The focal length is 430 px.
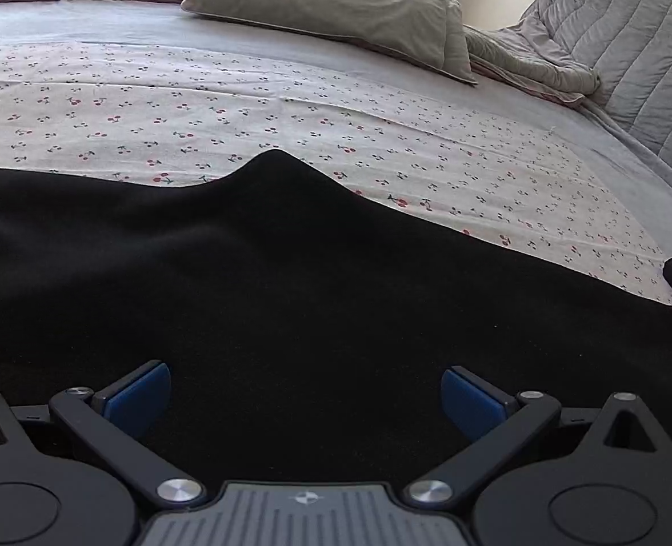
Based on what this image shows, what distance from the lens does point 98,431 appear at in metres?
0.07

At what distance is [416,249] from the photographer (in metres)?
0.28

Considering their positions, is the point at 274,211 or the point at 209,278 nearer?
the point at 209,278

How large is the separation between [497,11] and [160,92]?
82.80 inches

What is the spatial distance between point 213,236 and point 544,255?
11.77 inches

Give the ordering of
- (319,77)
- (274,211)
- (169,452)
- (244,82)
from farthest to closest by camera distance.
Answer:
(319,77), (244,82), (274,211), (169,452)

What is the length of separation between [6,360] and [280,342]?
13.1 centimetres

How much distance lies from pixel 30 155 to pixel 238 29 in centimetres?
58.0

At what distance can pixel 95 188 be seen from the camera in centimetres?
21.7

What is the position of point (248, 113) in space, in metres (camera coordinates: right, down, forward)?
(-0.089, -0.166, 0.414)

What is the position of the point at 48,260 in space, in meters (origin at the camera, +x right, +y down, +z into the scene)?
(-0.145, -0.006, 0.181)

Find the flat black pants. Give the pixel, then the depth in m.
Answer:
[262,290], 0.224 m

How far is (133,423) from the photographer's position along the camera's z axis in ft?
0.34

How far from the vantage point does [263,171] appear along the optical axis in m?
0.26

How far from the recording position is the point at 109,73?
0.41 meters

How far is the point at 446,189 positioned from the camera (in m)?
0.41

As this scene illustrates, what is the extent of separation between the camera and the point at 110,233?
0.691 feet

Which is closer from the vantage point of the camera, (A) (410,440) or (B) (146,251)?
(A) (410,440)
